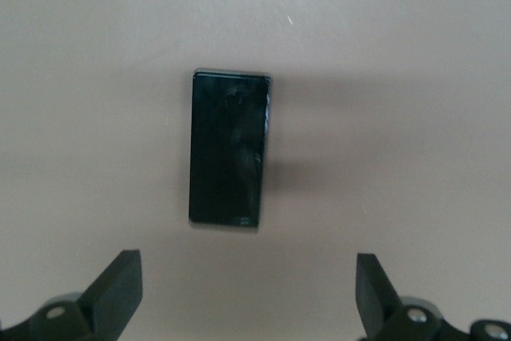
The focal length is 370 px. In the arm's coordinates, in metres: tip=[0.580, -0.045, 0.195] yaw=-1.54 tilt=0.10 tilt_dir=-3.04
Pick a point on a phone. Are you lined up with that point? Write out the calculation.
Phone: pixel (230, 100)
Spot straight below the gripper: (261, 148)
Offset right in the image ≈ -0.028 m
Offset up in the image ≈ 0.047 m
Image right, in the arm's axes = (cos(yaw), sin(yaw)) = (cos(-1.54), sin(-1.54)) = (0.031, -1.000)
Image up, in the arm's axes = (-sin(yaw), cos(yaw)) = (1.000, 0.031)
Move = offset right × image right + offset up × image up = -0.028 × (0.031, -1.000) + 0.047 × (1.000, 0.031) = (0.046, 0.029) m
Goal = tip + move = (0.580, -0.045) + (0.046, 0.029) = (0.626, -0.016) m
Length of the move = √(0.046² + 0.029²) = 0.054 m
Lined up (within 0.02 m)? 0.054 ≥ 0.02, so no
